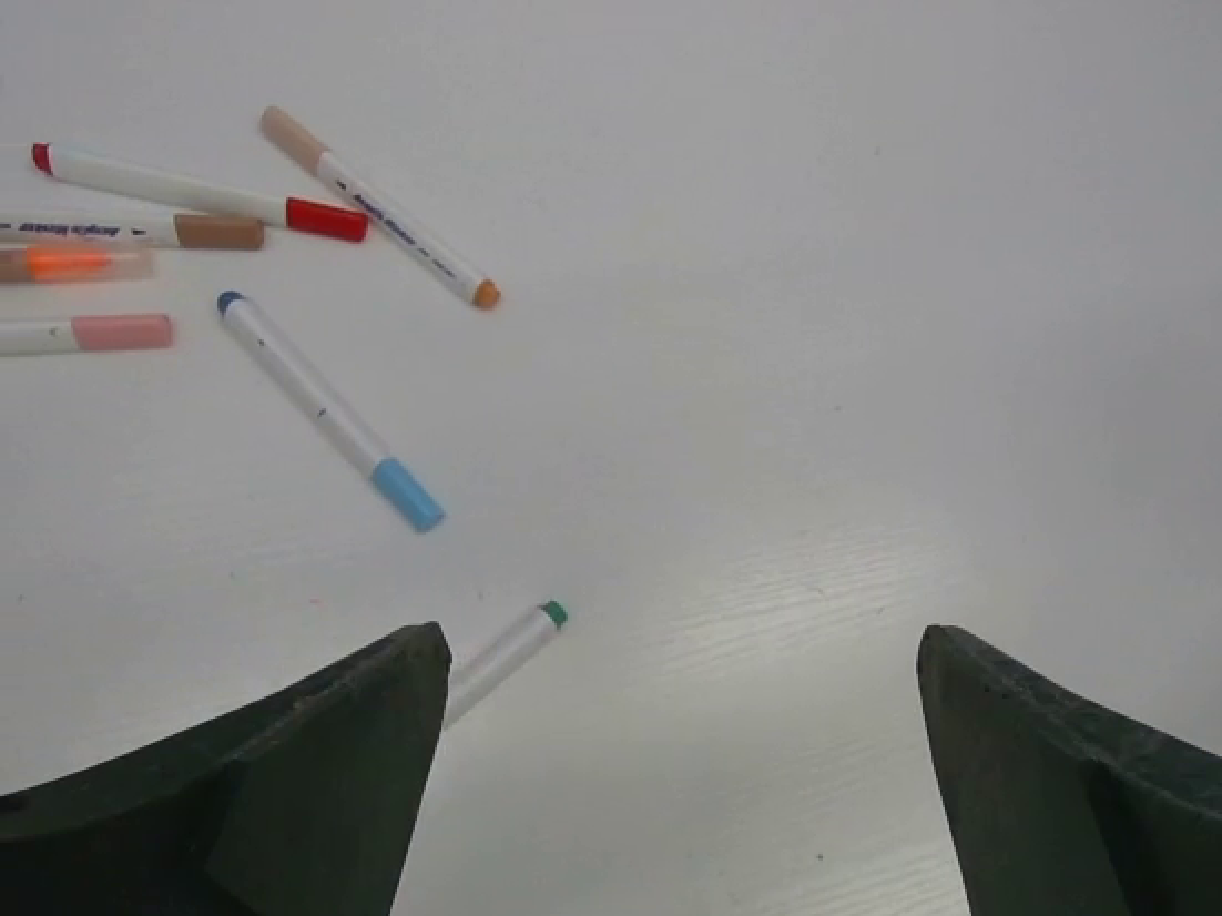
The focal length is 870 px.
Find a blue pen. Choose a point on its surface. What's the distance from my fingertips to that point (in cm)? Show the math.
Where the fingertips would meet: at (682, 639), depth ≈ 14.9 cm
Blue pen: at (358, 442), depth ≈ 34.0 cm
Ahead = object depth - fingertip depth = 34.0 - 14.9 = 19.1 cm
Right of the fingertips ≈ -13.5 cm
Down from the fingertips ≈ -5.6 cm
Straight-line distance = sqrt(ahead^2 + right^2 + down^2) = sqrt(19.1^2 + (-13.5)^2 + (-5.6)^2) = 24.1 cm
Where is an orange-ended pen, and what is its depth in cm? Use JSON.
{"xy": [36, 265], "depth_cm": 32.5}
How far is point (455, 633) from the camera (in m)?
0.339
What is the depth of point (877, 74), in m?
0.459
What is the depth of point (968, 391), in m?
0.428
